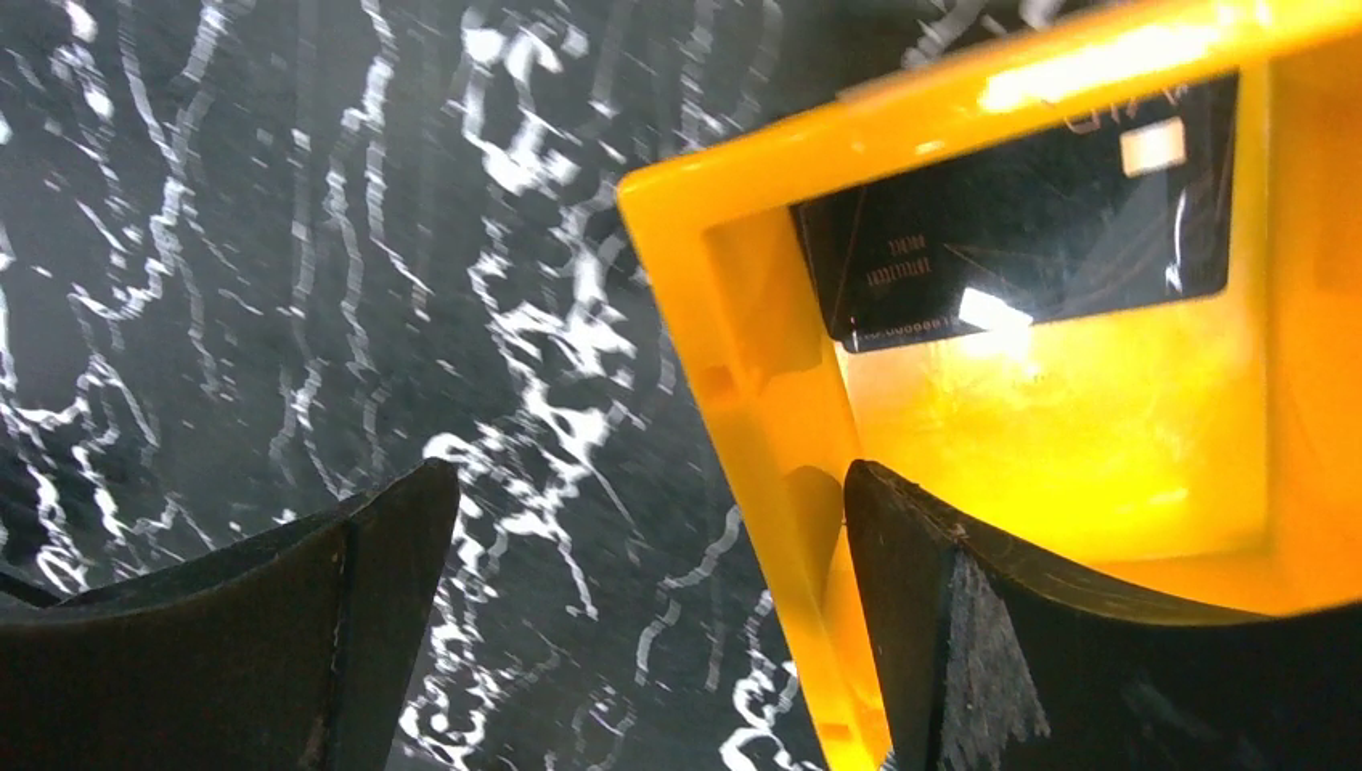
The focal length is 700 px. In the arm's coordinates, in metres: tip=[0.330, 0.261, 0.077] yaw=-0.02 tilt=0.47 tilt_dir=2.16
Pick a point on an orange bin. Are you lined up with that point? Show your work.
Orange bin: at (1142, 429)
Spot straight below the gripper: (710, 357)
Offset right in the picture ≈ 0.109 m
Offset up in the picture ≈ 0.001 m
Picture right, in the arm's axes = (cos(yaw), sin(yaw)) = (cos(-0.02), sin(-0.02)) = (1.000, -0.020)
Picture up, in the arm's axes = (-sin(yaw), cos(yaw)) = (0.020, 1.000)
Move = offset right × picture right + offset up × picture up = 0.109 × (1.000, -0.020) + 0.001 × (0.020, 1.000) = (0.109, -0.001) m
Target = tip + move = (0.330, 0.261) + (0.109, -0.001) = (0.439, 0.260) m
Distance to move = √(0.109² + (-0.001)²) = 0.109 m
Lined up (within 0.02 m)? 0.109 ≥ 0.02, so no
